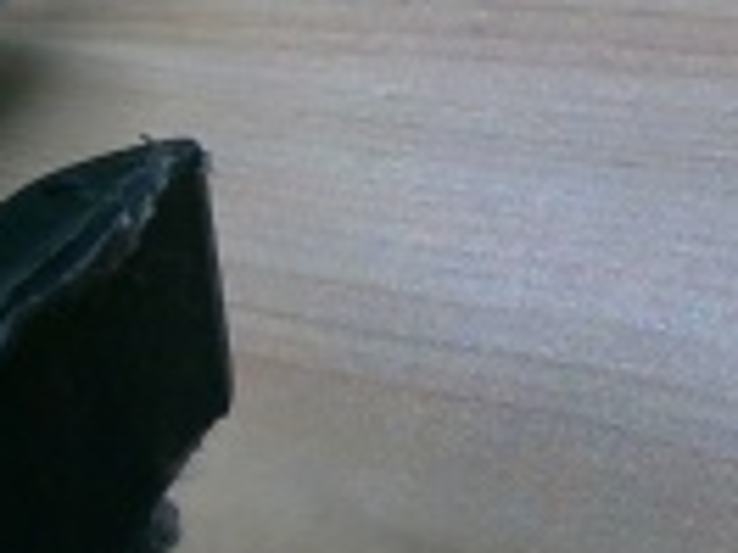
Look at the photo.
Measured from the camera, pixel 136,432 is 3.4in away.
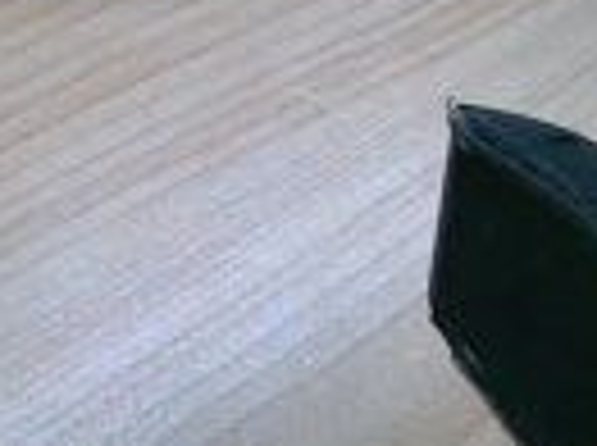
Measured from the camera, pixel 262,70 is 7.8in away.
